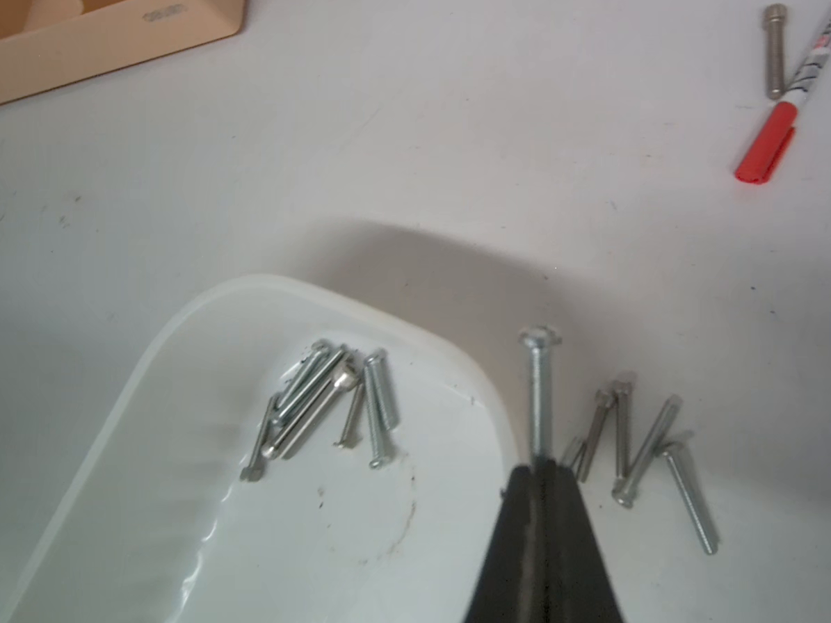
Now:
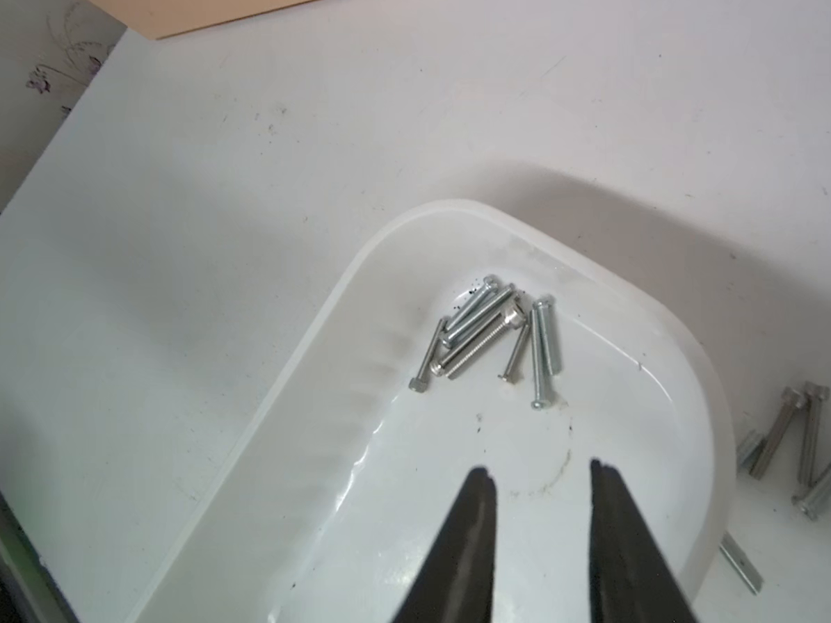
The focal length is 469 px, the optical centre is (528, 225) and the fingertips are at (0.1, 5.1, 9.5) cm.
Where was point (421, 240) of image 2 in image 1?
[225, 323]
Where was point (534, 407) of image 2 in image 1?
[373, 467]
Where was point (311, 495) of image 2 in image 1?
out of view
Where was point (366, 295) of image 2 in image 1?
[169, 396]
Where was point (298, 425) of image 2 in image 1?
[101, 556]
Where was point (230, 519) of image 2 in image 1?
out of view
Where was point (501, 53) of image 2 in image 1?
[317, 112]
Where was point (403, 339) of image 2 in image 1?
[230, 429]
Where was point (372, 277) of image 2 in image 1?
[171, 376]
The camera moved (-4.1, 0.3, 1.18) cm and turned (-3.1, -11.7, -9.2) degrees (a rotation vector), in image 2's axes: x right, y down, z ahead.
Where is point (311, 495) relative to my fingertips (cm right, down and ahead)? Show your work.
Match in image 1: out of view, so can't triangulate
Depth ≈ 23.1 cm
Right of the camera ≈ -10.8 cm
Down from the camera ≈ 12.4 cm
Offset = (right, down, depth) - fingertips = (-10.8, 12.4, 23.1) - (0.1, 5.1, 9.5) = (-10.9, 7.3, 13.6) cm
Would closing now pinch that exact spot? no
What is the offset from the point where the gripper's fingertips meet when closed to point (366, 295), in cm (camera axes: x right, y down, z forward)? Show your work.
Match in image 1: (169, 396)
Lens distortion: small
Without the rotation = (169, 396) rotated by (3.1, 11.7, 9.2) degrees = (289, 305)
Parallax in x = 289 - 366 = -77 px
Pixels from centre = 289 - 528 = -239 px
Depth = (focal length · move right - pixels from centre · move ahead) / parallax = (469 · (-4.1) - (-239) · 1.18) / (-77) = (-1922.9 - (-282.02)) / (-77) = -1640.88 / (-77) = 21.3 cm
Right of the camera ≈ -7.4 cm
Down from the camera ≈ 3.0 cm
Offset = (right, down, depth) - fingertips = (-7.4, 3.0, 21.3) - (0.1, 5.1, 9.5) = (-7.5, -2.1, 11.8) cm
Would closing now pinch that exact spot? no
